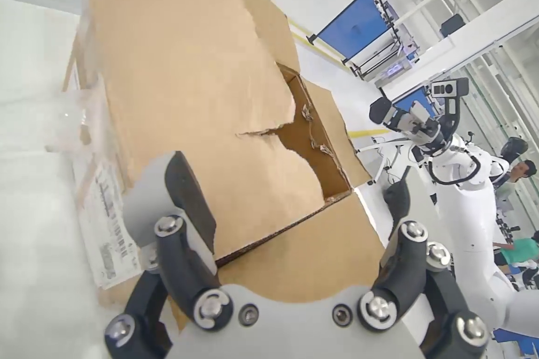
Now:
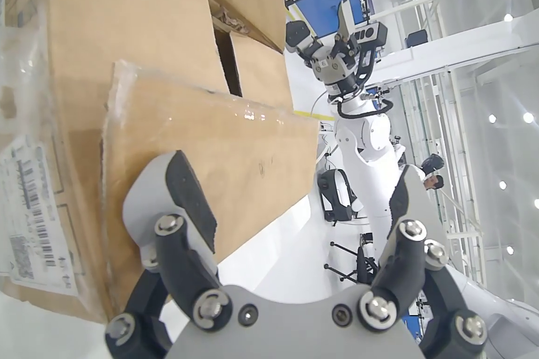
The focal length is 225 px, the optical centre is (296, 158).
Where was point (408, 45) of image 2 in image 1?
[444, 34]
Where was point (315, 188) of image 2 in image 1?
[385, 205]
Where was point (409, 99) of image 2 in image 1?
hidden
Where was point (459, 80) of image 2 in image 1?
[517, 51]
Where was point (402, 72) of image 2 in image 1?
[447, 63]
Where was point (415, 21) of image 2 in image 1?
[444, 9]
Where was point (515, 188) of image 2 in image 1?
out of view
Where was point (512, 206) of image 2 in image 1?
out of view
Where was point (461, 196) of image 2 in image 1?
out of view
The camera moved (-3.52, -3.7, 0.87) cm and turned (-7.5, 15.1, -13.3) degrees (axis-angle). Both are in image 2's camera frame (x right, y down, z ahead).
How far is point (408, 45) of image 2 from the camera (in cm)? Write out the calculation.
In image 1: (444, 34)
Lens distortion: too large to triangulate
Depth by eye ~ 647.3 cm
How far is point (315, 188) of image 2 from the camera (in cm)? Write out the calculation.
In image 1: (385, 205)
Lens distortion: small
Without the rotation = (385, 205) rotated by (7.5, -15.1, 13.3) degrees = (312, 184)
Shift in y = 184 - 188 = -4 px, too small to triangulate
Depth by eye ~ 300.0 cm
